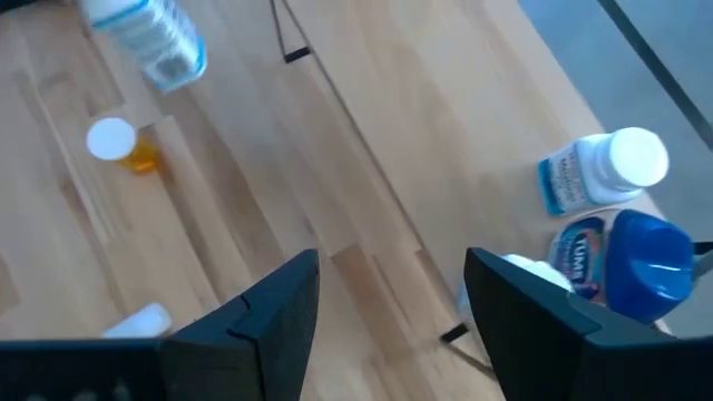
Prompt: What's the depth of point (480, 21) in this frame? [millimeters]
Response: Looking through the camera, point (480, 21) is about 332 mm away.

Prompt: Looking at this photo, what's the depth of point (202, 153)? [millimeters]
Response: Point (202, 153) lies at roughly 441 mm from the camera.

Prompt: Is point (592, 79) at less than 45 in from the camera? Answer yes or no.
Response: no

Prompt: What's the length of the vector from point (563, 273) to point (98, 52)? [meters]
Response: Point (563, 273) and point (98, 52) are 0.575 m apart.

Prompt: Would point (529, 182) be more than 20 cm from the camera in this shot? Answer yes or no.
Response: yes

